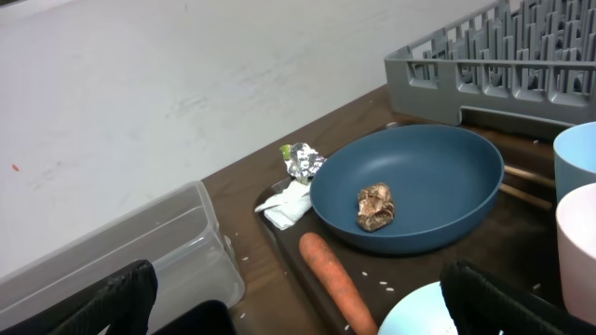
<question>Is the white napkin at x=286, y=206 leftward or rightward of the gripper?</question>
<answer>Left!</answer>
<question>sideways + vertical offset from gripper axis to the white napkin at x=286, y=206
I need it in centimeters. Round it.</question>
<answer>It's 2cm left and 15cm down.</answer>
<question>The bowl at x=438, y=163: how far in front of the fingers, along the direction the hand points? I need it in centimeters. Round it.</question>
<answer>That'd be 27cm.</answer>
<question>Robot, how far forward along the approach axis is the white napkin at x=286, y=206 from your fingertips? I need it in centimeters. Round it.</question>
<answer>It's 27cm.</answer>
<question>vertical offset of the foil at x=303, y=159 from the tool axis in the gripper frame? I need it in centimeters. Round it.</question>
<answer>You'd move 12cm down.</answer>
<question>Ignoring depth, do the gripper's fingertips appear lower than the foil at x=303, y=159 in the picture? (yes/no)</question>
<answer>Yes.</answer>
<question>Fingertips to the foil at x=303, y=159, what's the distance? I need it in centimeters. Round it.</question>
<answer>The gap is 37cm.</answer>
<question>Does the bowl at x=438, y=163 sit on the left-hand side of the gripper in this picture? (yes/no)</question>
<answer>no</answer>
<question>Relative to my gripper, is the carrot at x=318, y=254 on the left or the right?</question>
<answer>Hmm, right.</answer>
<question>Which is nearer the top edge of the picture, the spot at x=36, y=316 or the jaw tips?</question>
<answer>The jaw tips are nearer the top of the picture than the spot at x=36, y=316.</answer>
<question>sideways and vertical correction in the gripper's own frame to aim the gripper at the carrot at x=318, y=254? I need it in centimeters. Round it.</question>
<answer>Move the gripper 2cm right and 13cm down.</answer>
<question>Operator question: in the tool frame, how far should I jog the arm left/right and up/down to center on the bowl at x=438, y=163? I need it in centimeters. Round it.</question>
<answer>It's 17cm right and 9cm down in the gripper's frame.</answer>
